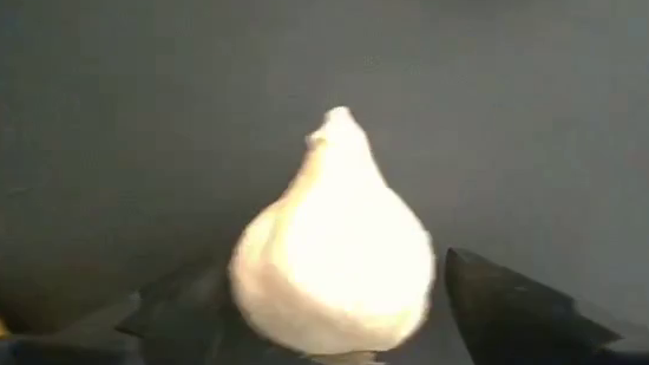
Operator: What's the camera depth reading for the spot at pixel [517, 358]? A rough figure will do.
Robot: ~77mm
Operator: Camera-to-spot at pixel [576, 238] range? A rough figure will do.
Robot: ~127mm
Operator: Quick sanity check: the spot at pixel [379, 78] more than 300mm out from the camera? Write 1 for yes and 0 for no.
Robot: 0
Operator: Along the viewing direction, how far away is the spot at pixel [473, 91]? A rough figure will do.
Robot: ~130mm
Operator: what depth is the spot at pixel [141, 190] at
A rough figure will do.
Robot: ~121mm
